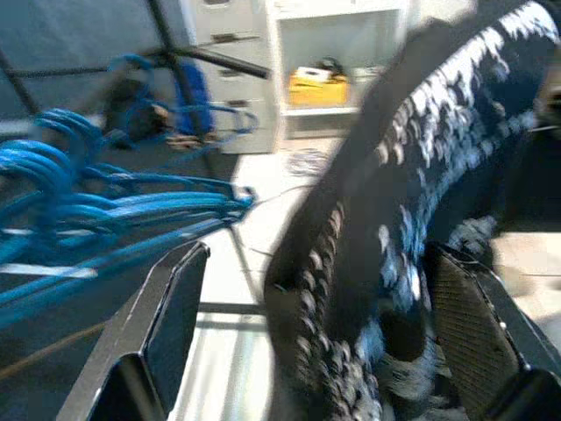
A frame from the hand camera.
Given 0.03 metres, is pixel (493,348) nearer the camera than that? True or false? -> False.
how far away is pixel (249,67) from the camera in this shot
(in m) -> 0.611 metres.
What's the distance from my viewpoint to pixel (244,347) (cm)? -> 92.6 centimetres.
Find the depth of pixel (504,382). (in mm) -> 68 millimetres.
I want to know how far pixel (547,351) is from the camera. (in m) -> 0.066 metres.
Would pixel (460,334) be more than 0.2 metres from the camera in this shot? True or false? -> False.
